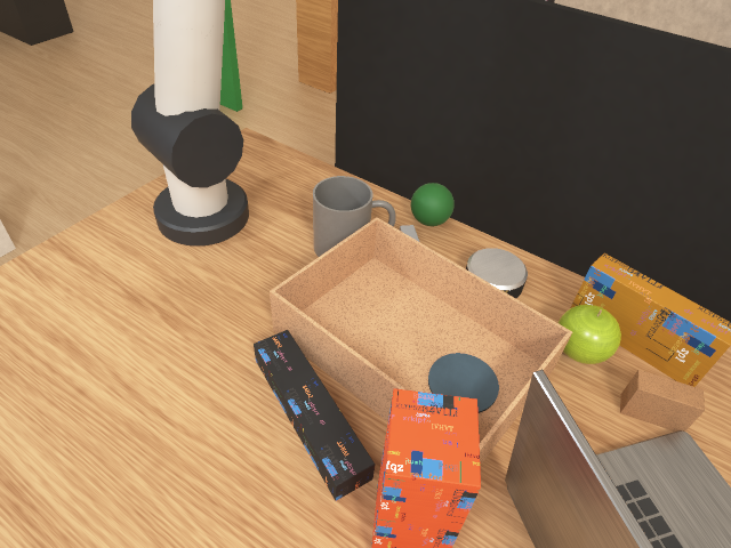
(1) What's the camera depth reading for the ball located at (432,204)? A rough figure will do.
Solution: ~82 cm
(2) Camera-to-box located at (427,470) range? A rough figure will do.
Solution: ~39 cm
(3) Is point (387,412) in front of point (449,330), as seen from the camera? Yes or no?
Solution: yes
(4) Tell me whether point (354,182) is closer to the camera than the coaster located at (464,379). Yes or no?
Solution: no
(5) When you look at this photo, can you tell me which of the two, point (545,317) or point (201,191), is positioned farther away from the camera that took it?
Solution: point (201,191)
